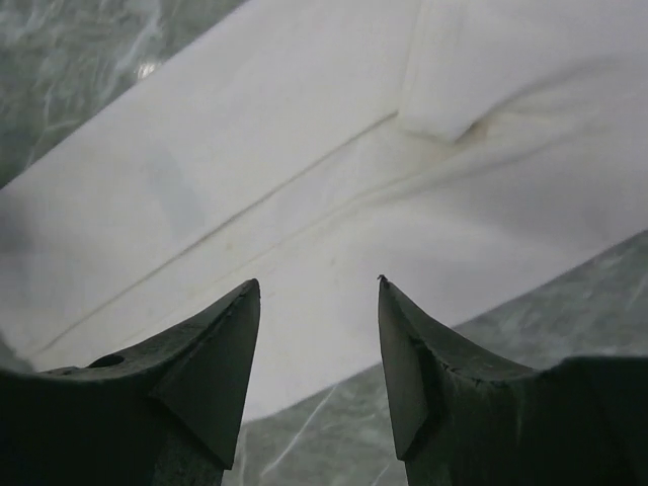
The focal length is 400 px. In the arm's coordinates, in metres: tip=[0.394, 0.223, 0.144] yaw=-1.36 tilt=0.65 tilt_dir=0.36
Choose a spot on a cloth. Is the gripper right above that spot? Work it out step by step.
Cloth: at (451, 149)
Spot straight below the gripper: (347, 224)
Error right in the picture ≈ 0.066 m
Error up in the picture ≈ 0.050 m
Picture right, in the arm's axes = (cos(yaw), sin(yaw)) = (cos(-1.36), sin(-1.36)) = (0.209, -0.978)
Picture up, in the arm's axes = (-sin(yaw), cos(yaw)) = (0.978, 0.209)
Move = error right × picture right + error up × picture up = 0.066 × (0.209, -0.978) + 0.050 × (0.978, 0.209) = (0.063, -0.054) m
Target = tip + move = (0.394, 0.223) + (0.063, -0.054) = (0.457, 0.169) m
Distance to move = √(0.063² + (-0.054)²) = 0.083 m
Lined up (within 0.02 m)? 0.083 ≥ 0.02, so no
